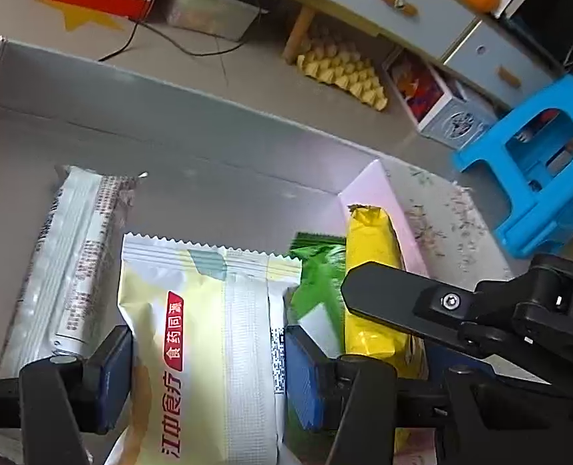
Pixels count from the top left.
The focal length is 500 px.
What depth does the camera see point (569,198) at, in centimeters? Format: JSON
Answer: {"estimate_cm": 117.3}
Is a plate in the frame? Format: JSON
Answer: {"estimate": false}
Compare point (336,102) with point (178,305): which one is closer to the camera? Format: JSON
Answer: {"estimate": "point (178,305)"}
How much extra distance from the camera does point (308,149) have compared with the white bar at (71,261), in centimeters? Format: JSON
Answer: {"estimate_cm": 14.6}
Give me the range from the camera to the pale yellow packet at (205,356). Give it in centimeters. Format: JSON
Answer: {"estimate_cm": 13.6}
